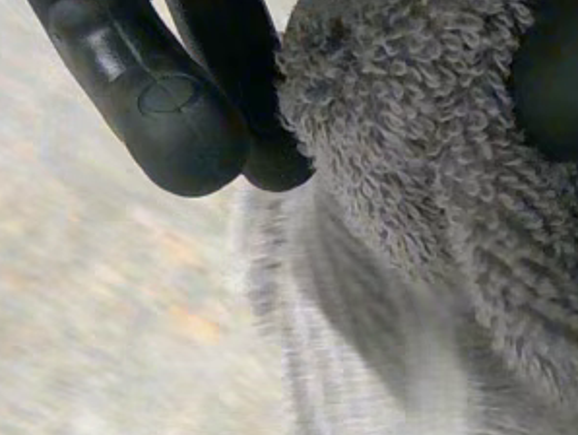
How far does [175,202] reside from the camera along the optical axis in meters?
0.578

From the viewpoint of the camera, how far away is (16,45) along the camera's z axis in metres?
0.553

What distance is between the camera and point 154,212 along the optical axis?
1.894 ft

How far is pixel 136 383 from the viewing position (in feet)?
1.947

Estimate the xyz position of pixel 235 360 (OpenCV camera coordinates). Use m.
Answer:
(-0.039, 0.109, 0.599)

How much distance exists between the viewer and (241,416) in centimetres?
60.5

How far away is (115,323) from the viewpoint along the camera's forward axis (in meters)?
0.586

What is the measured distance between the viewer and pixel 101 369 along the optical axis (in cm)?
59.0

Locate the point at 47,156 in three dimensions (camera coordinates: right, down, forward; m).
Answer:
(-0.167, -0.043, 0.565)

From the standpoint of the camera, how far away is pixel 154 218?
0.578 meters

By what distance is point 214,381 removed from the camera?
599 millimetres

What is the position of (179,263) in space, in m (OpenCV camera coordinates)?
(-0.079, 0.033, 0.585)
